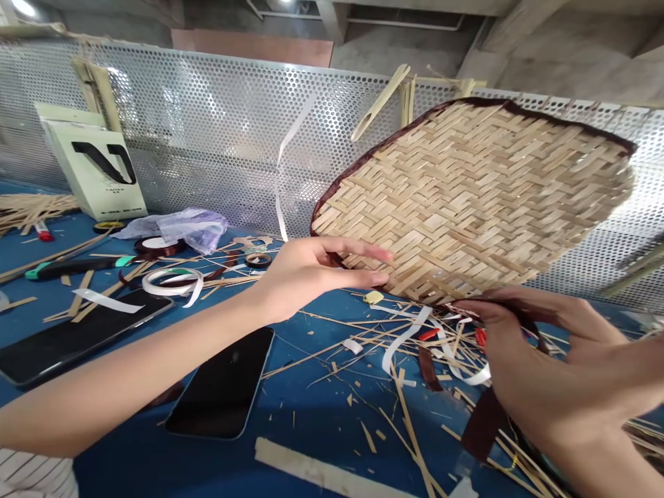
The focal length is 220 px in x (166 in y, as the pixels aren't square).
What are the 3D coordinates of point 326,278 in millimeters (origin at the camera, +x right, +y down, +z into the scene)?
(-4, 27, 151)

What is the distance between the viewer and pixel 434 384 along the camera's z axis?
0.997ft

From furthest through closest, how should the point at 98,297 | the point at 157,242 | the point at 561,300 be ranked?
the point at 157,242
the point at 98,297
the point at 561,300

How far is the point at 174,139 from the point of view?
2.391m

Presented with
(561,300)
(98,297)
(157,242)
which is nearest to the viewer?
(561,300)

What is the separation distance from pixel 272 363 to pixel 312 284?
0.224 m

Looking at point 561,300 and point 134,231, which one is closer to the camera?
point 561,300

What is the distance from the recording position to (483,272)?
0.169 m

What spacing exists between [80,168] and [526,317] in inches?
32.39

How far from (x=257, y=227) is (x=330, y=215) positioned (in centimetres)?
52.9

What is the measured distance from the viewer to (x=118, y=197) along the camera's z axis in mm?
551

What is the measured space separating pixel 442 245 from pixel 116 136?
0.759 meters

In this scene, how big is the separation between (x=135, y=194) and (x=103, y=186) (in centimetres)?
7.2

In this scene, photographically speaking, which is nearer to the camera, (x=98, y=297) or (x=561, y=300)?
(x=561, y=300)

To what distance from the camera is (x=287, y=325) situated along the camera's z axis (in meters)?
0.342

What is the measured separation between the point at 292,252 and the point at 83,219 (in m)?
0.815

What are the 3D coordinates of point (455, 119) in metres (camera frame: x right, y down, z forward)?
(0.102, -0.144, 0.190)

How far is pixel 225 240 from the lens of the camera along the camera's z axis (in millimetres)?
593

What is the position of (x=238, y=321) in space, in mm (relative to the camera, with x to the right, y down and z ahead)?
(-66, 68, 149)

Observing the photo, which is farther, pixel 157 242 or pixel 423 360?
pixel 157 242

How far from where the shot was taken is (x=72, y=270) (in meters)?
0.363

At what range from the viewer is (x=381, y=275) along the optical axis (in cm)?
17.9

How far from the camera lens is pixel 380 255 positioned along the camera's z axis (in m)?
0.177
